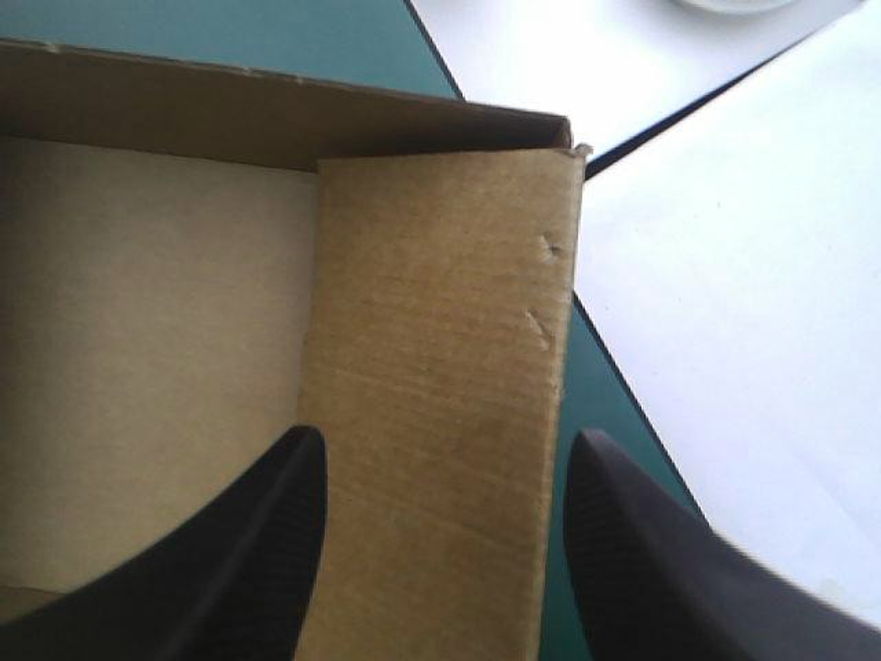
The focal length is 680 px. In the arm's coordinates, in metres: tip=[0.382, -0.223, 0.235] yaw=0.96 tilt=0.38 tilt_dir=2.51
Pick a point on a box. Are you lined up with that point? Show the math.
Box: at (245, 254)
Where the gripper would land: (438, 381)
Gap right in the picture ≈ -0.079 m
Gap up in the picture ≈ 0.052 m
Picture right, in the arm's axes = (cos(yaw), sin(yaw)) = (cos(0.96), sin(0.96)) = (0.574, 0.819)
Picture up, in the arm's axes = (-sin(yaw), cos(yaw)) = (-0.819, 0.574)
Move = gap right * picture right + gap up * picture up = -0.079 * (0.574, 0.819) + 0.052 * (-0.819, 0.574) = (-0.088, -0.035) m
New position = tip + move = (0.382, -0.223) + (-0.088, -0.035) = (0.294, -0.258) m
Distance to move = sqrt((-0.088)^2 + (-0.035)^2) = 0.095 m
Lined up (within 0.02 m)? 0.095 >= 0.02, so no
